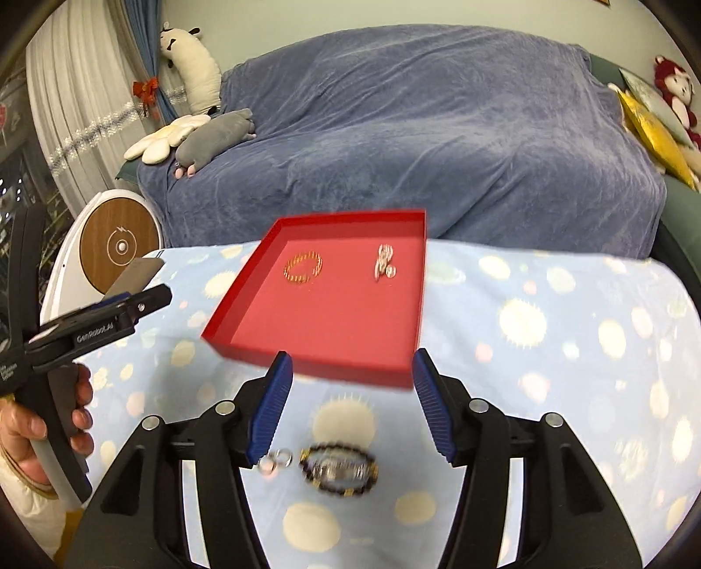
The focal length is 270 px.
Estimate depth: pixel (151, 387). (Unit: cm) Approximately 28.7 centimeters
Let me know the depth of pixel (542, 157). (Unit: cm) Approximately 57.9 centimeters
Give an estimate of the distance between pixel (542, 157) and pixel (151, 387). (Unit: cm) Approximately 103.9 centimeters
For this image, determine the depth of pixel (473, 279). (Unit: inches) Approximately 12.8 inches
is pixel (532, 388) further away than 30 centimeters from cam No
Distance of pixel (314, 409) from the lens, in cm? Approximately 24.7 centimeters
